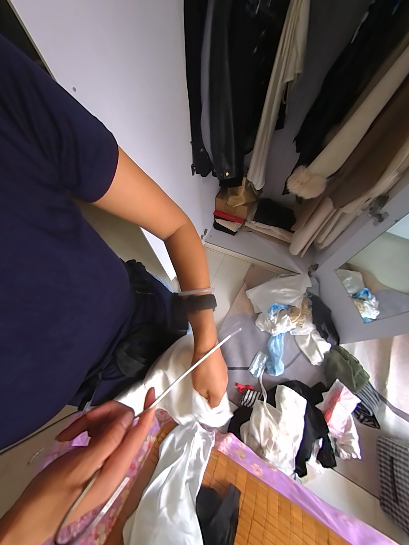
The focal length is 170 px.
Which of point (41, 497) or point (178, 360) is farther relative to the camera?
point (178, 360)

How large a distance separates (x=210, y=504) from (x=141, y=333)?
2.261 feet

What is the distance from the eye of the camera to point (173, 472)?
58.2 cm

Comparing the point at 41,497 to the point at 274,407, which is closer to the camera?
the point at 41,497

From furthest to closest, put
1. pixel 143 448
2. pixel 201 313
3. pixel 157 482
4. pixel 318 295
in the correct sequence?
pixel 318 295
pixel 143 448
pixel 157 482
pixel 201 313

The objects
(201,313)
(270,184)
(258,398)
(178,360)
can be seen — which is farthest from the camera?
(270,184)

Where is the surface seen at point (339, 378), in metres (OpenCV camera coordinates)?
(0.779, 0.613, 0.993)

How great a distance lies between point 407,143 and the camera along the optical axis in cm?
55.9

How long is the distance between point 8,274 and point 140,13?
108.1cm

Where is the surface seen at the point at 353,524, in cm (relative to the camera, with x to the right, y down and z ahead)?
(55.6, 93.8, 64.1)

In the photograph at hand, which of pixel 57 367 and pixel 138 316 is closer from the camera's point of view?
pixel 57 367

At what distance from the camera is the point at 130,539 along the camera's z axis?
522 millimetres

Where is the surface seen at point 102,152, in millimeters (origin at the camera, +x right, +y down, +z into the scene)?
(-103, -121, 173)

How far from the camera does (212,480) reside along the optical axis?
23.28 inches

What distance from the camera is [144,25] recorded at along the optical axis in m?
0.651

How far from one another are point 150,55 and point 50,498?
121.3cm

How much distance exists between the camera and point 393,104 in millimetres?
519

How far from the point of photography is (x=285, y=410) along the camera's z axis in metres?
0.934

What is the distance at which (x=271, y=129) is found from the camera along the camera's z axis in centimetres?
102.4

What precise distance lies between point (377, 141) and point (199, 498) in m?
1.332

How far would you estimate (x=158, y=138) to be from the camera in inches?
35.67

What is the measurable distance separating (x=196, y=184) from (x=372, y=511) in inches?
72.93

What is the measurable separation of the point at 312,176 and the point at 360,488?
1503 millimetres
